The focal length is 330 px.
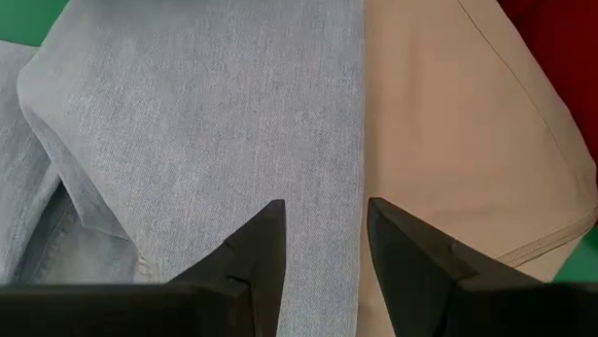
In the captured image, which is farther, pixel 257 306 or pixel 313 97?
pixel 313 97

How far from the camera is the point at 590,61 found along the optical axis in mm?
205

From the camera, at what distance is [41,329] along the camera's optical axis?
35 mm

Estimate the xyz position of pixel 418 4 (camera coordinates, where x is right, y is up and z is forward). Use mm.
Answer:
(79, 108, 218)

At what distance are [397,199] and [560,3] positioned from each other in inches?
6.64

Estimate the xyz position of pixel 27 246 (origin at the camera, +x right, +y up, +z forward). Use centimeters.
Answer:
(-19.5, -5.6, 23.3)

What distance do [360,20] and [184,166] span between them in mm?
137

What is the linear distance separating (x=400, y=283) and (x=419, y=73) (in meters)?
0.16

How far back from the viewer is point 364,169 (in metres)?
0.19

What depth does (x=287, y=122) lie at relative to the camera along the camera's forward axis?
0.629ft

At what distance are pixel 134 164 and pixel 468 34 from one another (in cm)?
22.7

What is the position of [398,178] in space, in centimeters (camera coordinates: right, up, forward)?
(5.8, -0.6, 19.5)

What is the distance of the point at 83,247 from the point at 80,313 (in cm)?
24.8

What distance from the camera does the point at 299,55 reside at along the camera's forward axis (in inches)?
7.84

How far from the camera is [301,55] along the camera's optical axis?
7.84 inches

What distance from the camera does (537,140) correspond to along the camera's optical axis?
0.688 ft

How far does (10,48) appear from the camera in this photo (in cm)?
25.9

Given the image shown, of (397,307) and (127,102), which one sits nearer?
(397,307)

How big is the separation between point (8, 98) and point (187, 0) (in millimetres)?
162

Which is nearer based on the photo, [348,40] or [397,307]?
[397,307]

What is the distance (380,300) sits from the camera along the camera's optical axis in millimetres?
182
